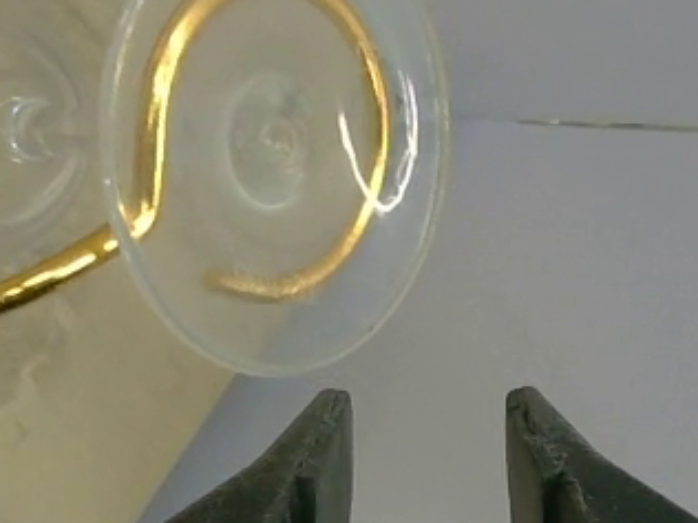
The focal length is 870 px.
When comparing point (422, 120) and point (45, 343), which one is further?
point (45, 343)

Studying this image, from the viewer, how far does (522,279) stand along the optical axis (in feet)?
1.742

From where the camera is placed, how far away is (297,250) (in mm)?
136

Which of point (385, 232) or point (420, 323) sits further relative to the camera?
point (420, 323)

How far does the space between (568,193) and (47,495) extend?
358mm

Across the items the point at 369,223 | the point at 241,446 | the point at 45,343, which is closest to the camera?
the point at 369,223

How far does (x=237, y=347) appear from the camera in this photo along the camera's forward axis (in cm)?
12.7

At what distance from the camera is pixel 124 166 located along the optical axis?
111 mm

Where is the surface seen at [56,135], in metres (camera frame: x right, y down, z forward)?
(-0.139, -0.060, 0.432)

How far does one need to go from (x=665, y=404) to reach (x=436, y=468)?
12.7cm

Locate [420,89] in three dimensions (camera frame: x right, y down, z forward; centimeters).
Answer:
(1.3, -3.0, 15.3)

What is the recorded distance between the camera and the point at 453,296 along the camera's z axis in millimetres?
546

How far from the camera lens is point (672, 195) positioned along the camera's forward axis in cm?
51.9

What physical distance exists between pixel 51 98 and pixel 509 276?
0.277 meters

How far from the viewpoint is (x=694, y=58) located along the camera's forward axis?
1.648 ft

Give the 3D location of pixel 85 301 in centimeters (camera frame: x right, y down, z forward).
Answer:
(-13.4, 2.1, 45.6)

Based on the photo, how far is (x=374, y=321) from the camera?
14.7 centimetres

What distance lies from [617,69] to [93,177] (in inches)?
12.67

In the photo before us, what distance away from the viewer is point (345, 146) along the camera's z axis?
142 mm

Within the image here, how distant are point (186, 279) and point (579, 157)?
497 millimetres

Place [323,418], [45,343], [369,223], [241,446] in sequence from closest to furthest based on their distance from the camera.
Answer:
1. [323,418]
2. [369,223]
3. [45,343]
4. [241,446]

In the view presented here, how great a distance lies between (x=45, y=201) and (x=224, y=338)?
335 mm

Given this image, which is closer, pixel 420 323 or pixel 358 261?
pixel 358 261
